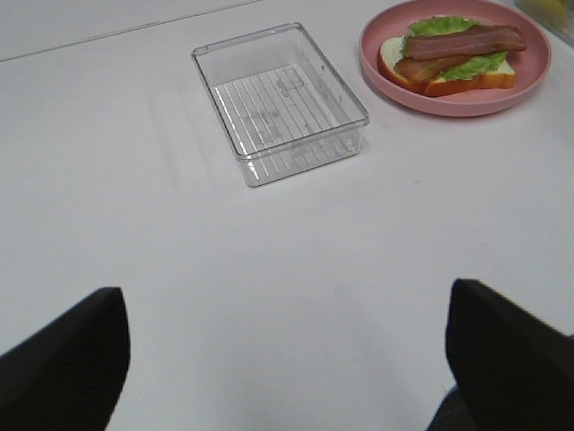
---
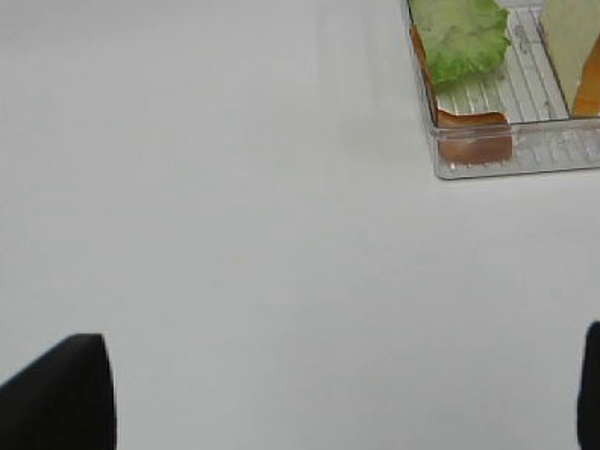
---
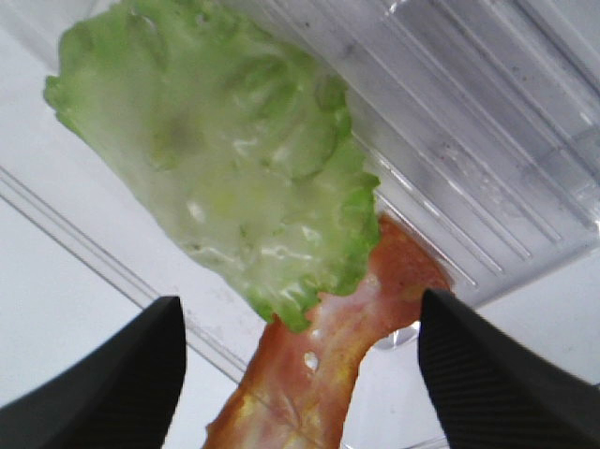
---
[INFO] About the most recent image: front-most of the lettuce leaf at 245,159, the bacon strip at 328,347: lettuce leaf
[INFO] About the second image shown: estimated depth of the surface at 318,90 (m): 0.53
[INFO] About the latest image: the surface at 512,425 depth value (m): 0.07
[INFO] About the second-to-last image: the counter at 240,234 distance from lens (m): 0.46
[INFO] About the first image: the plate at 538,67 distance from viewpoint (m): 0.53
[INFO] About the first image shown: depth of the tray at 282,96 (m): 0.56
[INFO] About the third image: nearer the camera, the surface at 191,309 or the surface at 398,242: surface at 398,242
